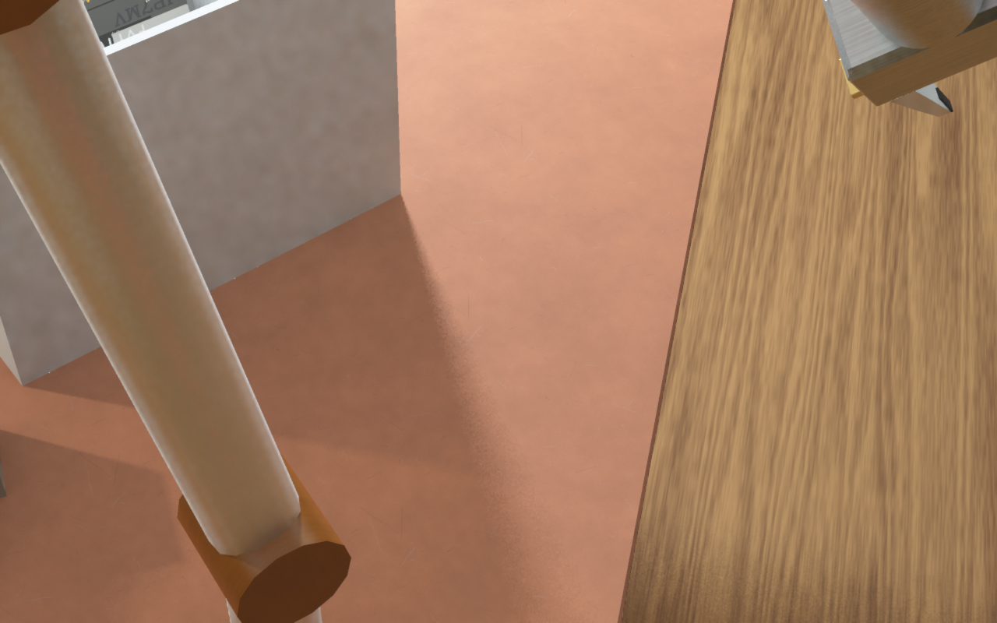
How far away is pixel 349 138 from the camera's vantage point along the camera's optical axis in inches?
41.41

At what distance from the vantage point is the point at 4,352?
0.99 m

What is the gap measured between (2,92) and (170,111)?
0.49 m

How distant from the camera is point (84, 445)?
0.96 m

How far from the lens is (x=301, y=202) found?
1.06 m

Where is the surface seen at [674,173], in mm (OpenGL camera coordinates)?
(130, 102, -1147)

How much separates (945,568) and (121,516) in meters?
1.13

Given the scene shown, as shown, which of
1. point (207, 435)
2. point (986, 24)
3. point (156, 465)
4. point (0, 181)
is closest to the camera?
point (207, 435)

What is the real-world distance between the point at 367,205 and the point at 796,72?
4.638ft

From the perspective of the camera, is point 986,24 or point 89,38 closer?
point 89,38

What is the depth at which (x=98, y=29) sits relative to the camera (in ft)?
3.44

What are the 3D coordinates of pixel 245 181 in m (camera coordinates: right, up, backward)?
(-0.165, 0.085, -1.012)

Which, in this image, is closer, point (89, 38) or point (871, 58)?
point (89, 38)

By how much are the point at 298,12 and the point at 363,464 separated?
28.2 centimetres

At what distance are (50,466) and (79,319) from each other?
0.10 m

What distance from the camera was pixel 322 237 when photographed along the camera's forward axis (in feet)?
3.59

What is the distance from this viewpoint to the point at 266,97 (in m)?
0.98

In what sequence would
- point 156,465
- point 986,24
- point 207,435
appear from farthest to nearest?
1. point 156,465
2. point 986,24
3. point 207,435

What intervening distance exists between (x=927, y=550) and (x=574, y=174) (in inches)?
34.17

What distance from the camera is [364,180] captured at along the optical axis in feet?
3.58

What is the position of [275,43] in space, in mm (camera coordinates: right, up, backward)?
(-138, 165, -954)

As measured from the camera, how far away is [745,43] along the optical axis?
2422 mm
